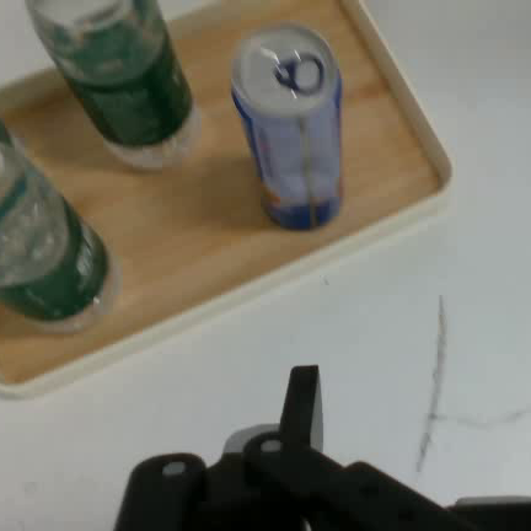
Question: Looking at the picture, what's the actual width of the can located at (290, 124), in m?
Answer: It's about 0.050 metres across.

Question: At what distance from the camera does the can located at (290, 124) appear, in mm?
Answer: Estimated at 352 millimetres.

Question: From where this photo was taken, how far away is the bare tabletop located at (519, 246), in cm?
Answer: Roughly 47.5 centimetres from the viewpoint.

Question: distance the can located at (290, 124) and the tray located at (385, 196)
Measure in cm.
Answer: Just about 14.3 centimetres.

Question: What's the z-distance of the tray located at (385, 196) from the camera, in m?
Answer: Looks like 0.485 metres.

